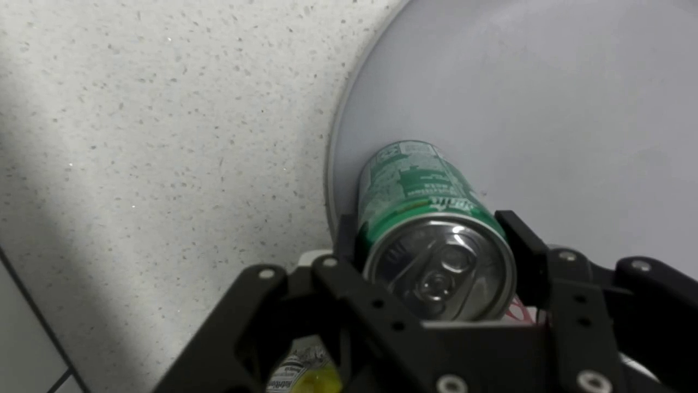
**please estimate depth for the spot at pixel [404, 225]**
0.135 m.

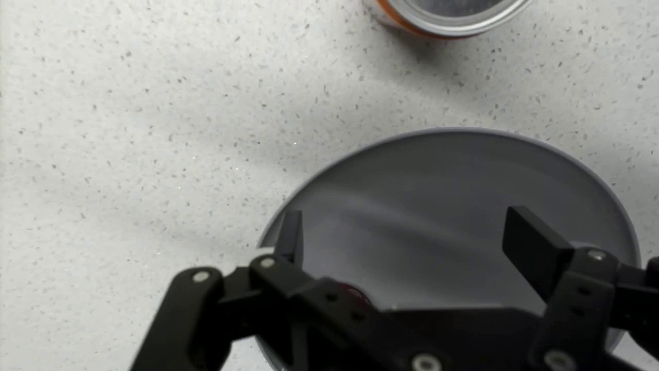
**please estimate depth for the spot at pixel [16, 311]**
0.299 m.

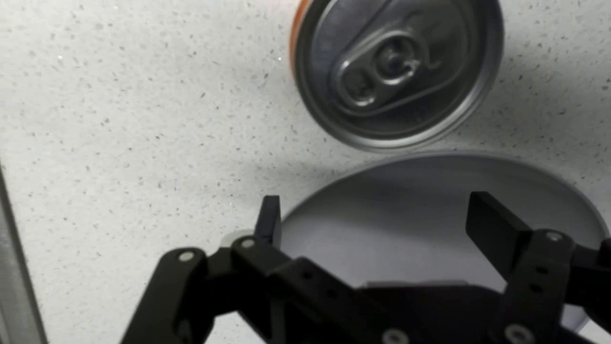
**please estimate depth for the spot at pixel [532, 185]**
0.220 m.

